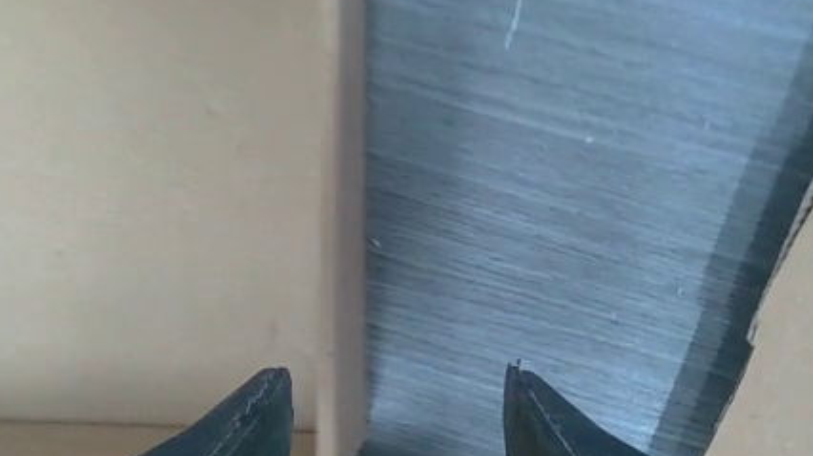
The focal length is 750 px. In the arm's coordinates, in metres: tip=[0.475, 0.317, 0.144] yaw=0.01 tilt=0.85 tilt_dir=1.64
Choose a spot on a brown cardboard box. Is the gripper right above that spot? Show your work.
Brown cardboard box: at (83, 77)
Going straight down, the gripper lands at: (420, 332)
Gap right in the image ≈ -0.119 m
Gap up in the image ≈ 0.090 m
Image right, in the arm's axes = (cos(yaw), sin(yaw)) = (cos(0.01), sin(0.01)) = (1.000, 0.010)
Image up, in the arm's axes = (-sin(yaw), cos(yaw)) = (-0.010, 1.000)
Move = gap right × image right + gap up × image up = -0.119 × (1.000, 0.010) + 0.090 × (-0.010, 1.000) = (-0.120, 0.089) m
New position = tip + move = (0.475, 0.317) + (-0.120, 0.089) = (0.355, 0.406) m
Length of the move = √((-0.120)² + 0.089²) = 0.149 m
Lined up (within 0.02 m)? 0.149 ≥ 0.02, so no
